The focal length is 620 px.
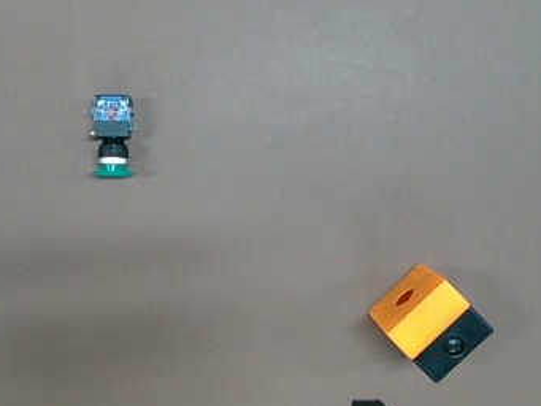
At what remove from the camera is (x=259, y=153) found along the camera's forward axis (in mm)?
610

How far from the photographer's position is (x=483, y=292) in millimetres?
643

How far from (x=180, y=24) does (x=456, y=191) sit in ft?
1.045

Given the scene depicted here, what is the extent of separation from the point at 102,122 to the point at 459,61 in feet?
1.150

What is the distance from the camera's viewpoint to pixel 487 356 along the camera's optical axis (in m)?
0.651

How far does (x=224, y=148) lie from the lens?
0.607 m

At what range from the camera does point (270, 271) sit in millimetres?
625

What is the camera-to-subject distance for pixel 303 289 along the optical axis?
0.629 meters

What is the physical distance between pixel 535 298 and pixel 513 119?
0.183 meters

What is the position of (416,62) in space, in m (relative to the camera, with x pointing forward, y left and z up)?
(0.612, -0.141, 0.138)

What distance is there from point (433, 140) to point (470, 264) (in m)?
0.130

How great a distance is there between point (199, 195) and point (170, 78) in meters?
0.119

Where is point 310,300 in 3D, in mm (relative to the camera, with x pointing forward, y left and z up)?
(631, -39, -98)

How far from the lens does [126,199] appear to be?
1.987ft

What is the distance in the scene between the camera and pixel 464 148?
62.5 centimetres

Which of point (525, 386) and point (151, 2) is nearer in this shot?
point (151, 2)

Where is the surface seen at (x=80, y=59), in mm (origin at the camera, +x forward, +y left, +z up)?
(587, 188, 142)

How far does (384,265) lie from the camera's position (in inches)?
24.89

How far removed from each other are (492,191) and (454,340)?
6.29 inches

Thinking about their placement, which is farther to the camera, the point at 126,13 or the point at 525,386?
the point at 525,386

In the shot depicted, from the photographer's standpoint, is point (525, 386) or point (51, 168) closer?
point (51, 168)
